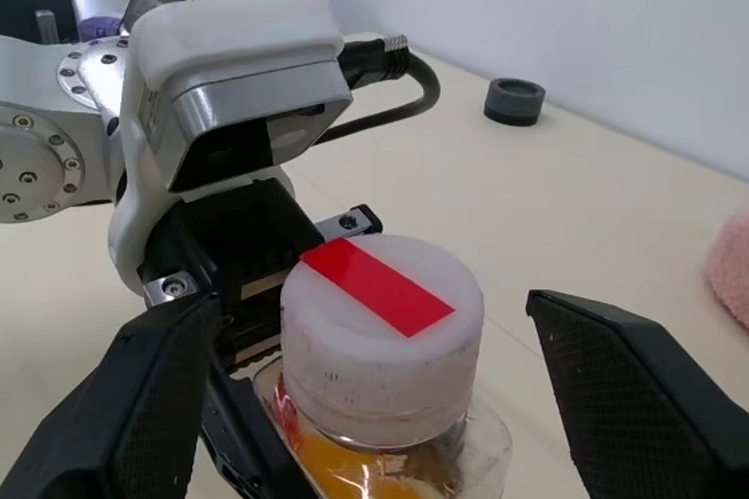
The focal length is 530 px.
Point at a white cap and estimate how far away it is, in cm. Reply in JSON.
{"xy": [377, 387], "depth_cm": 9.7}
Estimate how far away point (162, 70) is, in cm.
10.6
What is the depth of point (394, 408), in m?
0.101
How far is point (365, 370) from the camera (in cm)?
9.6
